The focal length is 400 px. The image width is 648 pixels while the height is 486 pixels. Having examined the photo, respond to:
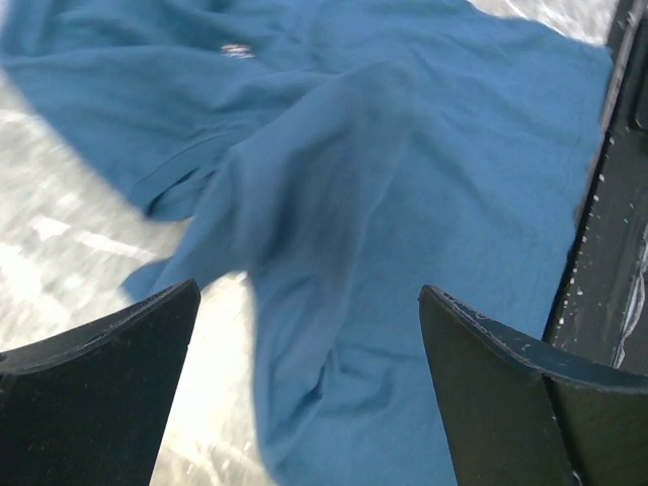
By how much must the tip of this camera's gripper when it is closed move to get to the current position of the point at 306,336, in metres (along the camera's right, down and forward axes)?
(-0.005, 0.045, 0.125)

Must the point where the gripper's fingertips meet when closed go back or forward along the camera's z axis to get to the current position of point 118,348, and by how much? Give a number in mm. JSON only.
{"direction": "back", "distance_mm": 56}

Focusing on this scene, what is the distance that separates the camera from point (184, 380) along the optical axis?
12.93 inches

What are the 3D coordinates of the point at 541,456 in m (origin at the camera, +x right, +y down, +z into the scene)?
(0.038, 0.036, 0.067)

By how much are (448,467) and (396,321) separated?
0.137 m

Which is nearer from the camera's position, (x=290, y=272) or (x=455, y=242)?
(x=290, y=272)

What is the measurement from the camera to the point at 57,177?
32.4 centimetres

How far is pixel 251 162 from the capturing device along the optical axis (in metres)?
0.245

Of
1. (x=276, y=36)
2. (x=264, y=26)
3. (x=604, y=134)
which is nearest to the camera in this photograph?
(x=276, y=36)

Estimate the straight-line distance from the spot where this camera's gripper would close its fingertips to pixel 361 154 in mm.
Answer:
96

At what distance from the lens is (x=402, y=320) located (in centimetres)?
34.6

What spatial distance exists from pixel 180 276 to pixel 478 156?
273 mm

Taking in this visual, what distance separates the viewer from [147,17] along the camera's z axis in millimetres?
318

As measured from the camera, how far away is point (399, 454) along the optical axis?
1.120 ft

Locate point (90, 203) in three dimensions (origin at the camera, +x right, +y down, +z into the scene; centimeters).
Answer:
(-19.3, -3.5, 32.6)

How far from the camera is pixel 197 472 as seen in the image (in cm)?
32.7

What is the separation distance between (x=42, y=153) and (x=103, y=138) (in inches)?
2.10

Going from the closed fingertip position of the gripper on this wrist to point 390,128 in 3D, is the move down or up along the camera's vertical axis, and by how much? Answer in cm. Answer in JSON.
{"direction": "up", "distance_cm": 8.0}

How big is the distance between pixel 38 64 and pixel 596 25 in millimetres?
494

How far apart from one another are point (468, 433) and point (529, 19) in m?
0.404

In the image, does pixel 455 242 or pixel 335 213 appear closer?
pixel 335 213

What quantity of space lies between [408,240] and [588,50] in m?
0.255

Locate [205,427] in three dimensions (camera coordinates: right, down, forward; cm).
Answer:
(-9.8, 15.2, 32.9)

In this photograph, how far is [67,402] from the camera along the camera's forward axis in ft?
0.247

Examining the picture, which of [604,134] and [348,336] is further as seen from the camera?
[604,134]

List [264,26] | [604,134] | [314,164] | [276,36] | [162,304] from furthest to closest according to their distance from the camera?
[604,134]
[264,26]
[276,36]
[314,164]
[162,304]

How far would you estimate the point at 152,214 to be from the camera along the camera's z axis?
1.042ft
